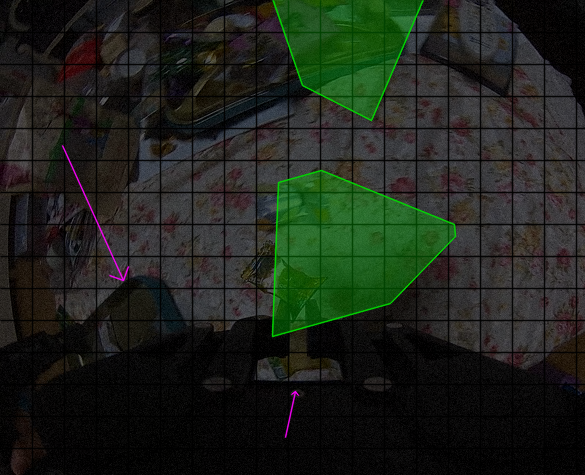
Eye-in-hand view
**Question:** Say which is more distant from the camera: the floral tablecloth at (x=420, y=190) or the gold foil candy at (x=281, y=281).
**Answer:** the floral tablecloth

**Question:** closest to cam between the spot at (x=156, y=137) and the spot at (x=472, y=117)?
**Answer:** the spot at (x=472, y=117)

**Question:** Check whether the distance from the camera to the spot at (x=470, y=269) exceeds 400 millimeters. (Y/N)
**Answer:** N

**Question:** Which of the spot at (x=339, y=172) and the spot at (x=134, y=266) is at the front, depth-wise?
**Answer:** the spot at (x=339, y=172)

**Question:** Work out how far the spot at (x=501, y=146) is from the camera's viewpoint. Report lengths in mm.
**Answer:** 224 millimeters

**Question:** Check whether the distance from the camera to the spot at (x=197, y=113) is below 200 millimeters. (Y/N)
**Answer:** N

